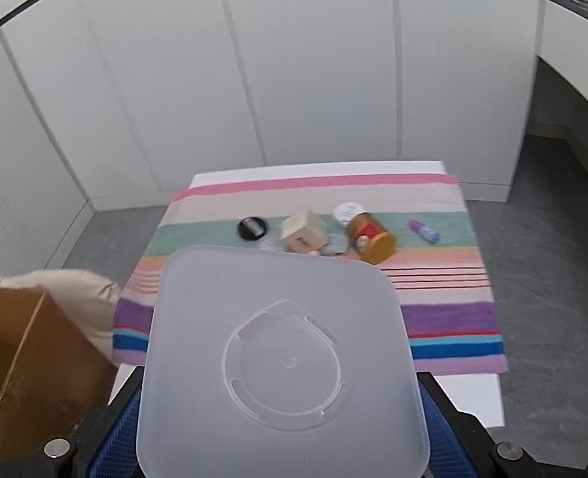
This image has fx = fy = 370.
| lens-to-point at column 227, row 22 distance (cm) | 93.3 |
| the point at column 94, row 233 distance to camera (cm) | 147.8 |
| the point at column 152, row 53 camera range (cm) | 101.7 |
